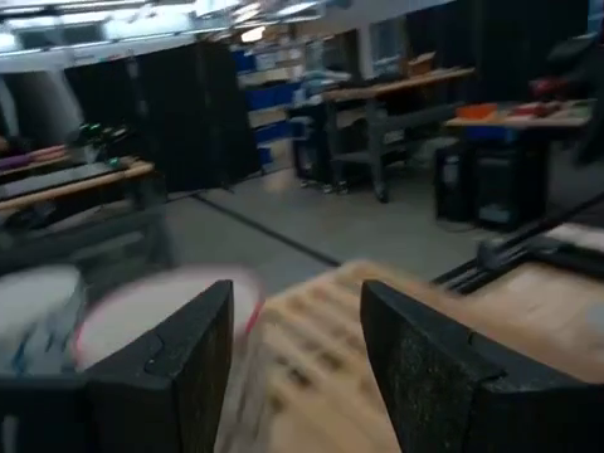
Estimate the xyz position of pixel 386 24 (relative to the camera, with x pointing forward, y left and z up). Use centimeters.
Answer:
(447.0, -90.3, 217.4)

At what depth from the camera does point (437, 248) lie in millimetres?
2700

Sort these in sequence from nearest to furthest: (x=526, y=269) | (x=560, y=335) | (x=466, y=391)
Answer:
(x=466, y=391)
(x=560, y=335)
(x=526, y=269)

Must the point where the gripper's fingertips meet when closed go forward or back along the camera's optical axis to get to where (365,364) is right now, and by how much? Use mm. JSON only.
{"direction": "forward", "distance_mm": 189}

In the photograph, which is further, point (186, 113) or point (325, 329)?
point (186, 113)

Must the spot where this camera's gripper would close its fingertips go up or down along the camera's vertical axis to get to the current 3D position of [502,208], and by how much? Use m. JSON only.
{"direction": "up", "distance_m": 0.139}

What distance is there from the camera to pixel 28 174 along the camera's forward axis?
222.8cm

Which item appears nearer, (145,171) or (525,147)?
(145,171)

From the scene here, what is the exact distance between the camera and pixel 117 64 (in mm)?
3926

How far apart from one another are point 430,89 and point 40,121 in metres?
3.408

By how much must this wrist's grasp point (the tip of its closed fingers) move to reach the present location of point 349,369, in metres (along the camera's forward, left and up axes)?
(0.184, -0.032, -0.082)

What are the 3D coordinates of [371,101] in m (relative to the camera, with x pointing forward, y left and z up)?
(3.526, -0.583, 1.063)

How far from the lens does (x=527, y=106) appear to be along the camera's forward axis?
300.4 centimetres

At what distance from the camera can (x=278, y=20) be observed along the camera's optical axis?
523.4 centimetres

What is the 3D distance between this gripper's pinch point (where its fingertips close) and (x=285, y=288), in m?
2.347

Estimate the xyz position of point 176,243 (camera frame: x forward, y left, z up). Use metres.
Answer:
(3.388, 1.069, -0.145)

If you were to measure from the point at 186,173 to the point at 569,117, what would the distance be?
365.3cm

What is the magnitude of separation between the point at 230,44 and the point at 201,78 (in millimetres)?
739

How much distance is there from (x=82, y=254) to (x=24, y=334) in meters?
3.206

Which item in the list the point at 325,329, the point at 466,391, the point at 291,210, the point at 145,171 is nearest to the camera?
the point at 466,391

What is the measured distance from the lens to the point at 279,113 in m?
5.524

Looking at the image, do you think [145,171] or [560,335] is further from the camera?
[145,171]

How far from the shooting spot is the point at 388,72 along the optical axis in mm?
4047

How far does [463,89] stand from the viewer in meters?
4.064

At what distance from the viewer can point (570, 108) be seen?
9.399 ft

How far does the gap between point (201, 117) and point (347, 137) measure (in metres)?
1.831

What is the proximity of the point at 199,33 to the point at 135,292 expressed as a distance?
526.6 centimetres
